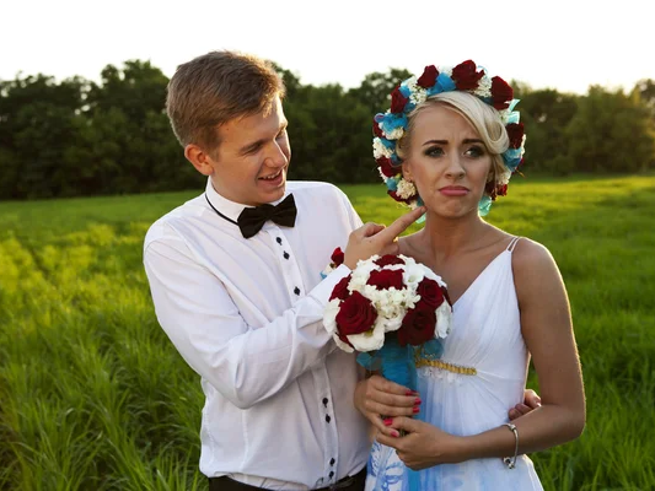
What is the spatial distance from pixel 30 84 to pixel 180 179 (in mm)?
20538

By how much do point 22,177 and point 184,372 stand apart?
59.1m

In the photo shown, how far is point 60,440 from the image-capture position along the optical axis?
4688 millimetres

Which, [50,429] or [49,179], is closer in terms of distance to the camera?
[50,429]

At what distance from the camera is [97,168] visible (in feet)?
191

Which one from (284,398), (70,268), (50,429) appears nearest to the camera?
(284,398)

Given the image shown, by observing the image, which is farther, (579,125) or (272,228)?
(579,125)

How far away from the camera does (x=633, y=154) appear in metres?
67.3

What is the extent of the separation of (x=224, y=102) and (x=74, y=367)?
14.8 ft

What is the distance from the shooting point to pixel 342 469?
8.76ft

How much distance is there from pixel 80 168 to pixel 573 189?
43.2 m

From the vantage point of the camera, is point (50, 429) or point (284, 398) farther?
point (50, 429)

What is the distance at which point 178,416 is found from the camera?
5053mm

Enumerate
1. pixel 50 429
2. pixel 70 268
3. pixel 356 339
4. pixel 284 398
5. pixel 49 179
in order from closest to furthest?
pixel 356 339
pixel 284 398
pixel 50 429
pixel 70 268
pixel 49 179

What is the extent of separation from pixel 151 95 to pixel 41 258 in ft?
176

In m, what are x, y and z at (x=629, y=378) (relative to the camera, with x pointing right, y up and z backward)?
(2.42, -1.07, -5.35)

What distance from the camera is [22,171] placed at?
59.2 meters

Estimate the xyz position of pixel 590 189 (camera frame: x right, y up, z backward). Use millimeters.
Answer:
(11570, 2460, -29394)

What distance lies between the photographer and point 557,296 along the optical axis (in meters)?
2.33

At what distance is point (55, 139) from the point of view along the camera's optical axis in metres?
59.6

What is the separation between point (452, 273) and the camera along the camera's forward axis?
266cm

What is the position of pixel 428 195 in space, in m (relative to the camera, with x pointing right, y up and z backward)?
(0.39, 0.19, -2.59)

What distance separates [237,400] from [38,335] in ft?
18.5
